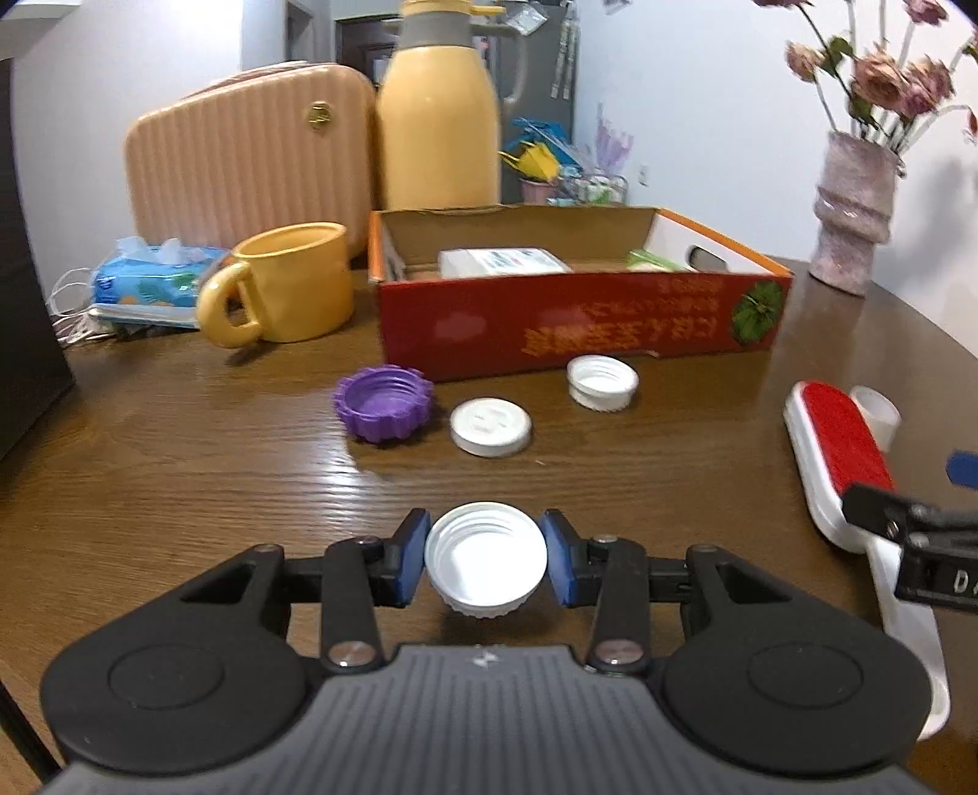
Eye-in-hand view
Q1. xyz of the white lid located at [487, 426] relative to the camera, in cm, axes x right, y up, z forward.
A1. (0.0, -1.0, 24.5)

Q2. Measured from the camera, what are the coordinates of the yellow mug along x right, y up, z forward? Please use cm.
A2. (-14.9, 10.1, 31.4)

